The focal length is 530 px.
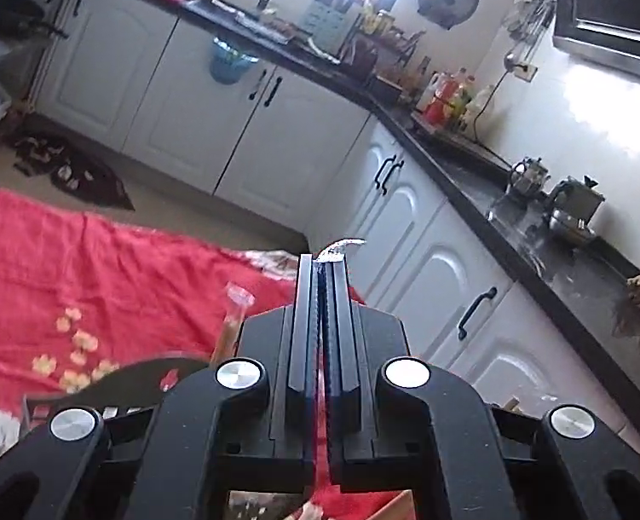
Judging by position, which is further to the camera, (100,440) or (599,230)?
(599,230)

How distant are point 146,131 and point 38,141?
44.0cm

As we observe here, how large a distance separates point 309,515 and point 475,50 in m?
2.44

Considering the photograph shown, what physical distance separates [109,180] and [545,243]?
1.55 meters

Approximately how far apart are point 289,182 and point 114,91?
774 mm

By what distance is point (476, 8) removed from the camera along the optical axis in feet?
7.51

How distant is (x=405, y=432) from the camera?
3.04 inches

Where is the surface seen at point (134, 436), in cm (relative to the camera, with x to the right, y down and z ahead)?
(-2.8, 2.8, 7.5)

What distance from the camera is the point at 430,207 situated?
132.5 cm

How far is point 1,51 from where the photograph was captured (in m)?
1.28

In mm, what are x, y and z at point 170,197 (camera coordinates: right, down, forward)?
(-607, -242, 2063)

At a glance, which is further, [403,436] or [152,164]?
[152,164]

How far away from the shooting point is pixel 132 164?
77.98 inches

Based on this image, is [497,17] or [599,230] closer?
[599,230]

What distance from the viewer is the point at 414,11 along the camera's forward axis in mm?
2275

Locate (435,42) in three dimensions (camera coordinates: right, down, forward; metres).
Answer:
(0.565, -1.032, 2.337)

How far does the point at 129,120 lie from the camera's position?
73.61 inches

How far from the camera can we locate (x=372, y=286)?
4.821 feet

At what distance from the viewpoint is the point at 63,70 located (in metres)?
1.73

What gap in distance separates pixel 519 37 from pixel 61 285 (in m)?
2.29

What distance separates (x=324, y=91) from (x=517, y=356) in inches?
53.34

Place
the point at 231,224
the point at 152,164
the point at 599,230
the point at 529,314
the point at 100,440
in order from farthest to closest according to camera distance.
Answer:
1. the point at 231,224
2. the point at 152,164
3. the point at 599,230
4. the point at 529,314
5. the point at 100,440

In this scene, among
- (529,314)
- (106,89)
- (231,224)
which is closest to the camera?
(529,314)
